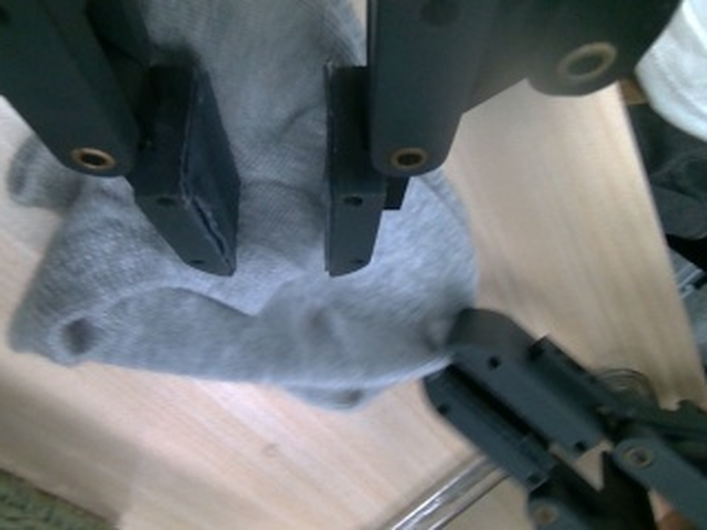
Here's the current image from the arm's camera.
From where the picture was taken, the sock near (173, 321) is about 97 mm away.
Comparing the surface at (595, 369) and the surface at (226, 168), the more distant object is the surface at (595, 369).
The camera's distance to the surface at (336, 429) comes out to 162 mm.
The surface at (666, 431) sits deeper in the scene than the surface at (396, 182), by 30 mm.
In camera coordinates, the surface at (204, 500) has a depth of 155 mm.
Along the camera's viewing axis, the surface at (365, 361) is 108 mm out.
